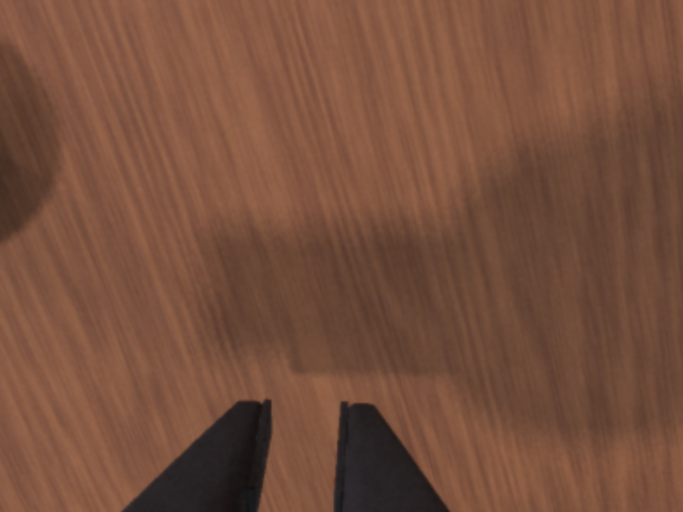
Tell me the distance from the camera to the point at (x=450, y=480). 202 mm
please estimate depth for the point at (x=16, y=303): 189 mm
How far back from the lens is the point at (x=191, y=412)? 197 mm
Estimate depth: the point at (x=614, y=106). 172 mm
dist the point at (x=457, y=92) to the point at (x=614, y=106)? 25 mm
